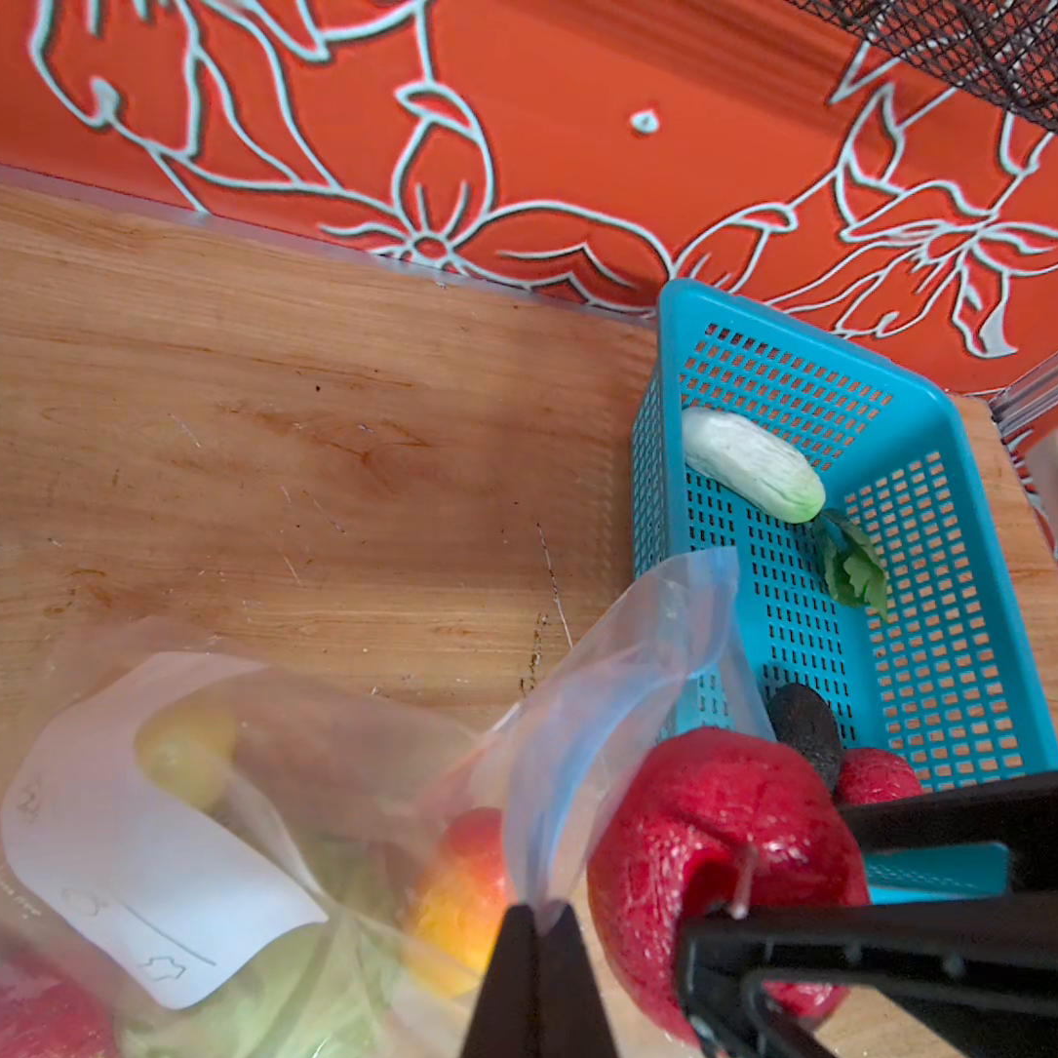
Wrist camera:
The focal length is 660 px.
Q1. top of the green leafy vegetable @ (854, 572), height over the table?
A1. about 1.5 inches

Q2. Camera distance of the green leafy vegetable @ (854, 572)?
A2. about 19.7 inches

